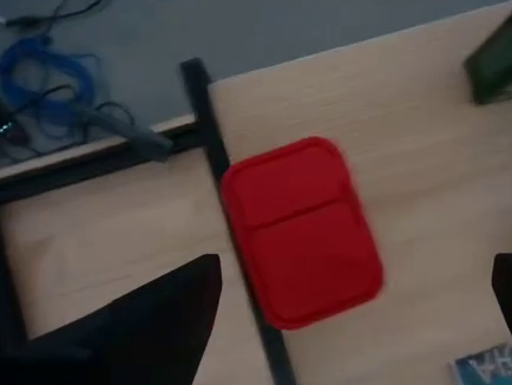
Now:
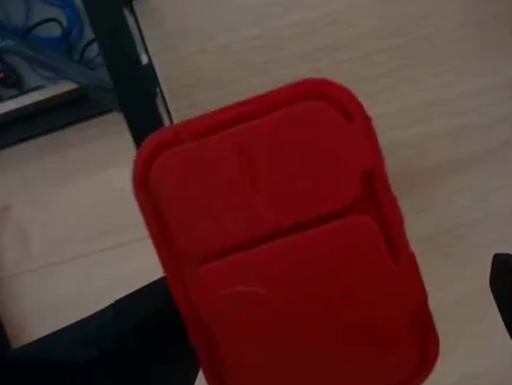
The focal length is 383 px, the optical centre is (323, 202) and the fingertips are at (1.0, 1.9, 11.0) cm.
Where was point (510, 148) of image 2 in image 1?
[449, 184]
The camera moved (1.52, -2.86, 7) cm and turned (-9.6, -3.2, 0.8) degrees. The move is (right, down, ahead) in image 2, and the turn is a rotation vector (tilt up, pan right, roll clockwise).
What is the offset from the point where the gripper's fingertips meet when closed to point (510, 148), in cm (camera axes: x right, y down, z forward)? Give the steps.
Match in image 1: (449, 184)
Lens distortion: small
Corrected for the turn = (449, 184) rotated by (9.6, 3.2, -0.8) degrees = (476, 115)
Disparity in x = 476 - 510 = -34 px
Pixels from centre = 476 - 323 = 153 px
Depth = (focal length · move right - pixels from centre · move ahead) / disparity = (383 · 1.52 - 153 · 7) / (-34) = (582.16 - 1071) / (-34) = -488.84 / (-34) = 14.4 cm
Right of the camera = (x - centre x) · depth / focal length = (510 - 323) · 14.4 / 383 = 7.0 cm
Down from the camera = (y - centre y) · depth / focal length = (148 - 202) · 14.4 / 383 = -2.0 cm
From the fingertips = (right, down, depth) - fingertips = (7.0, -2.0, 14.4) - (1.0, 1.9, 11.0) = (6.0, -3.9, 3.4) cm
Would the fingertips close on that exact spot? no
